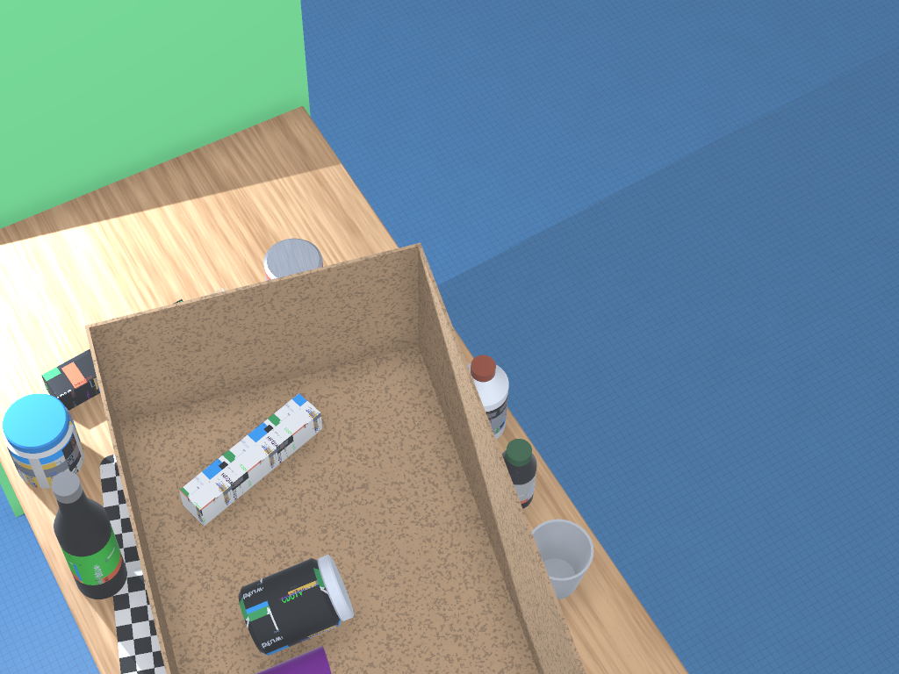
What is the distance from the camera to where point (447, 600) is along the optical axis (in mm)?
1881

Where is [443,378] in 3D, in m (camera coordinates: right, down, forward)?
(-0.007, 0.051, 1.951)

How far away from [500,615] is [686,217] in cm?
142.2

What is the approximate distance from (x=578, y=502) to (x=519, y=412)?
0.205 m

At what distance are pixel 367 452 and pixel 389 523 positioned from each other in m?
0.102

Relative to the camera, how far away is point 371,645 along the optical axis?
1.849m

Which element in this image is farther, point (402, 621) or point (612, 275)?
point (612, 275)

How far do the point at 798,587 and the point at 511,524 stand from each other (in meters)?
1.081

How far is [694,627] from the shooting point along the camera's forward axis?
8.692 feet

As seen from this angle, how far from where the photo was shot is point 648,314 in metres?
2.991

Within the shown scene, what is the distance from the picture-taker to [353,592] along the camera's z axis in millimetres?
1885

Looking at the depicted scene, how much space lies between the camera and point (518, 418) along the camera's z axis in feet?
9.395

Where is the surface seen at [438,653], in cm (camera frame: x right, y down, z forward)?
(-1.3, 36.4, 184.5)

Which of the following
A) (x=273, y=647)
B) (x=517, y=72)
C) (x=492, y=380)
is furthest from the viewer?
(x=517, y=72)

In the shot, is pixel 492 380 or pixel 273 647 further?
pixel 492 380

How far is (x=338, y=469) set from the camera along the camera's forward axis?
1974 mm

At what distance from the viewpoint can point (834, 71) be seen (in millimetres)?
3333
